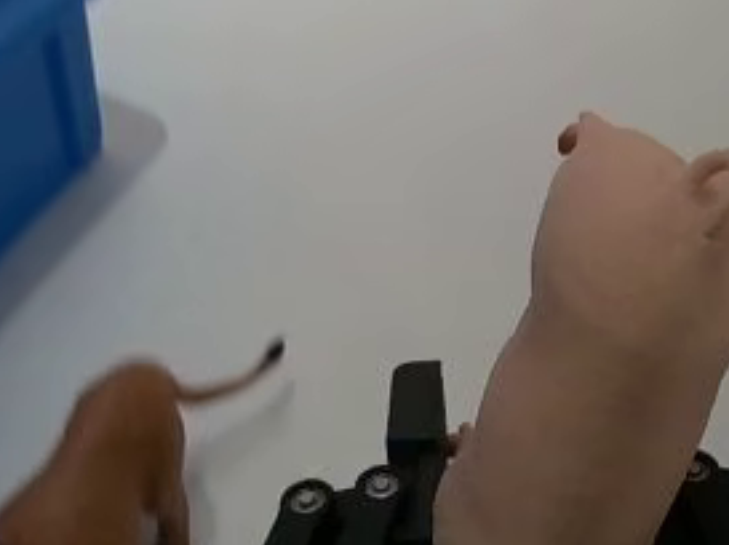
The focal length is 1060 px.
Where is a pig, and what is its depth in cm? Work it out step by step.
Position in the image: (620, 311)
Edge pixels: (499, 359), (704, 428)
Span in the image = sqrt((704 - 499)^2 + (428 - 359)^2) = 216 px
Physical span ≈ 2.7 cm
Distance from the camera = focal length * physical span / span in the image = 1060 * 2.7 / 216 = 13.2 cm
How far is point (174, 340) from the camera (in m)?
0.27
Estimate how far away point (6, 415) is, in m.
0.25
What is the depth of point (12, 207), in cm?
28.0
